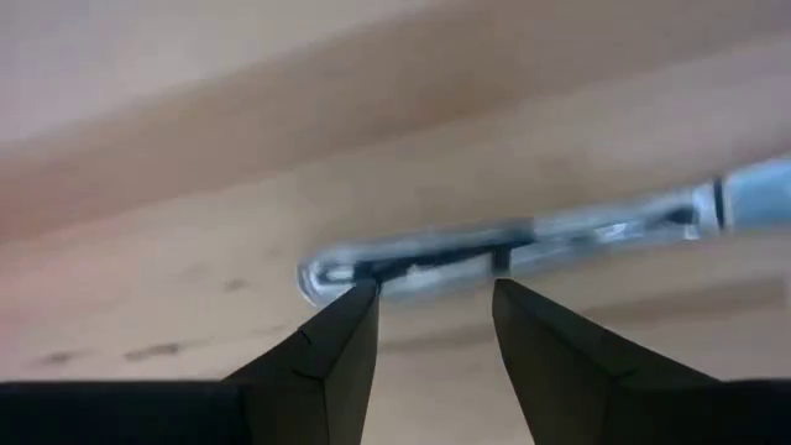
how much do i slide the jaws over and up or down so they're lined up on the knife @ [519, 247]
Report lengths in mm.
right by 22 mm and up by 12 mm

